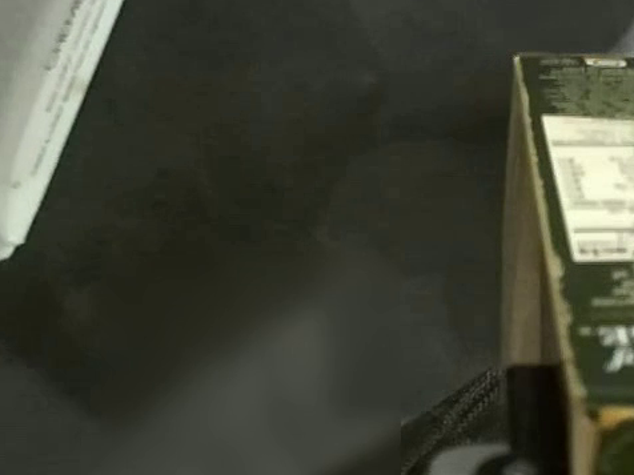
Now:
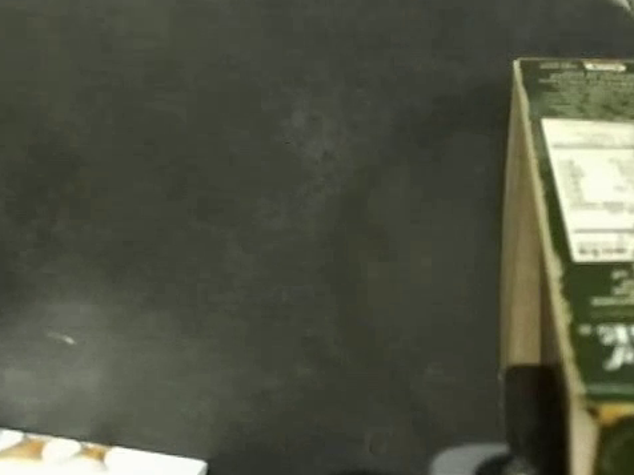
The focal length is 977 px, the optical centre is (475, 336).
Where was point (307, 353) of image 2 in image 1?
out of view
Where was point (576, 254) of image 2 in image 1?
moved
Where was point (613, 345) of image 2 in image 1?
moved
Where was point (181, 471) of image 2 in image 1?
out of view
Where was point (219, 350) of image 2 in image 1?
out of view
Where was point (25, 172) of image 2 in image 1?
out of view
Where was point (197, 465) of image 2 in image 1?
out of view
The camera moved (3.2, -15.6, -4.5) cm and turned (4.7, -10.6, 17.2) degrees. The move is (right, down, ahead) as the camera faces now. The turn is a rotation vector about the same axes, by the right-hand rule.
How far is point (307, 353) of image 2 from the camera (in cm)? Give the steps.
In image 1: out of view, so can't triangulate
Depth ≈ 32.6 cm
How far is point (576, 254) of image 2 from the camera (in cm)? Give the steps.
In image 1: it moved, so can't triangulate
Depth ≈ 14.0 cm
